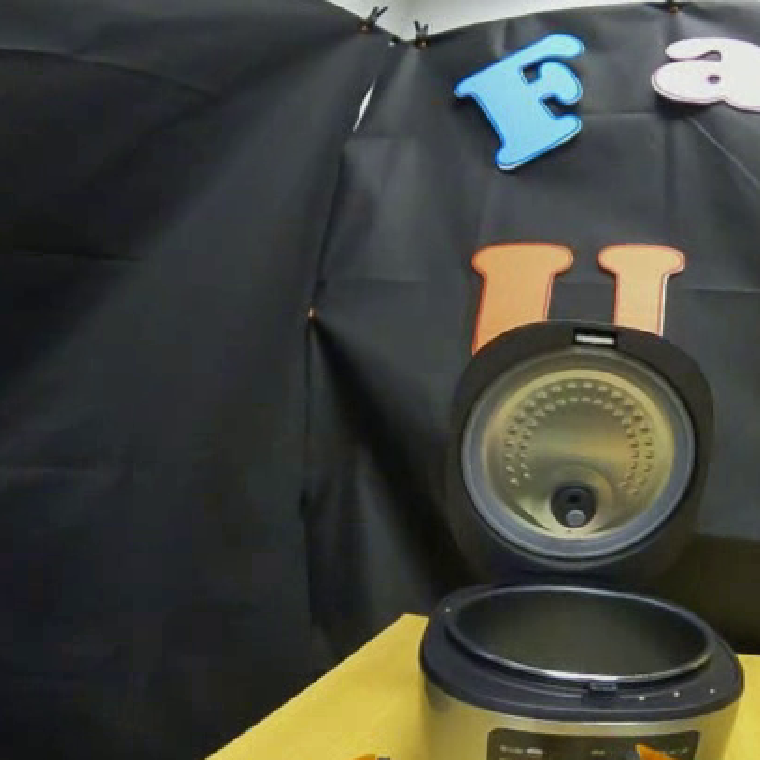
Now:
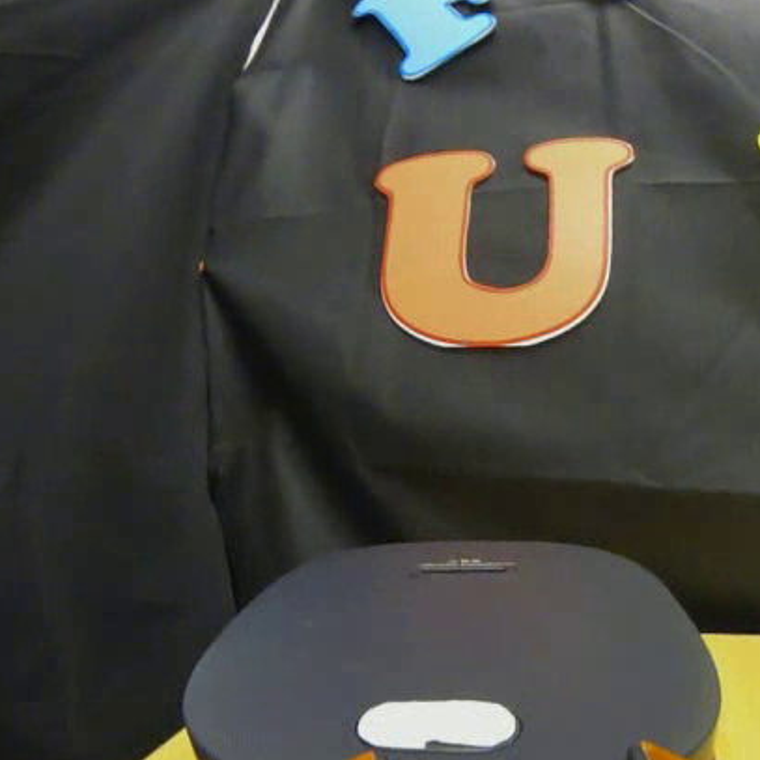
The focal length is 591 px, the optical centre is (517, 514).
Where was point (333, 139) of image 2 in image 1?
[434, 214]
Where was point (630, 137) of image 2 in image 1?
[683, 246]
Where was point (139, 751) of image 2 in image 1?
[193, 736]
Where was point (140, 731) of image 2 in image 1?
[199, 716]
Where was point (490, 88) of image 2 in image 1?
[572, 187]
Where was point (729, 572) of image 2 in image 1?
[729, 604]
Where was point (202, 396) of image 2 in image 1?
[298, 427]
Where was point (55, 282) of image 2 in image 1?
[181, 308]
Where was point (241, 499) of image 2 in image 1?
[324, 519]
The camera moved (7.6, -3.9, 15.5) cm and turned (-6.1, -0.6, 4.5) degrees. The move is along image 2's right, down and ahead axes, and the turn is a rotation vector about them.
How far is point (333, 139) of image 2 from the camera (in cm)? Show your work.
Same point in image 1: (434, 214)
Lens distortion: too large to triangulate
Depth by eye ≈ 61.5 cm
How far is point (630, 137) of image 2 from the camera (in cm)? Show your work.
Same point in image 1: (683, 246)
Lens distortion: too large to triangulate
Depth by eye ≈ 50.7 cm
